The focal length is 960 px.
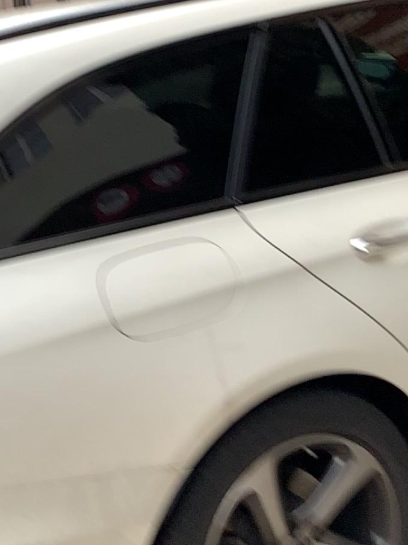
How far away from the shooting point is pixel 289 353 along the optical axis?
6.03 feet

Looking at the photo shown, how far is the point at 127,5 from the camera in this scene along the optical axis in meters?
1.90

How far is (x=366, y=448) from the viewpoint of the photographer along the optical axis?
202cm

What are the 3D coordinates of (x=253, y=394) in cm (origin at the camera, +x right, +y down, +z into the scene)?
(9, 22, 180)

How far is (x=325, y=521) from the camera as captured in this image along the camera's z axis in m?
2.02

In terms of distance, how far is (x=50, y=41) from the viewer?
185 cm

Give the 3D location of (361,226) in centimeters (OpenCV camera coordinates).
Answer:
(32, -9, 197)

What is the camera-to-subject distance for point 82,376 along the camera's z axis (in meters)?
1.65

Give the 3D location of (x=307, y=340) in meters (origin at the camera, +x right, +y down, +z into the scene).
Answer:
(0.20, 0.13, 1.86)

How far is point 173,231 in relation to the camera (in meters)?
1.80

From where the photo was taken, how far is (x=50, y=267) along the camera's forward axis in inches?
66.5

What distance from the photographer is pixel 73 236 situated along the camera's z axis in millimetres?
1743
